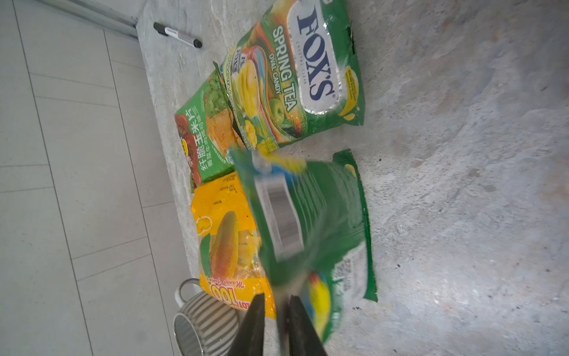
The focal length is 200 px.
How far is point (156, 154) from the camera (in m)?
0.48
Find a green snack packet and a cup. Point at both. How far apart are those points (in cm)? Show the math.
Green snack packet: pixel (208, 134), depth ≈ 28.0 cm
Cup: pixel (206, 320), depth ≈ 29.3 cm
Offset across the image ≈ 25.3 cm
Depth offset = 29.3 − 28.0 = 1.3 cm
Distance = √(offset across the image² + depth offset²) = √(25.3² + 1.3²) = 25.3 cm
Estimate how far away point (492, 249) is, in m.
0.14
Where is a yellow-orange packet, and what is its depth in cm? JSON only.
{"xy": [232, 273], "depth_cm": 23.2}
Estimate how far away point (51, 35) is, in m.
0.37
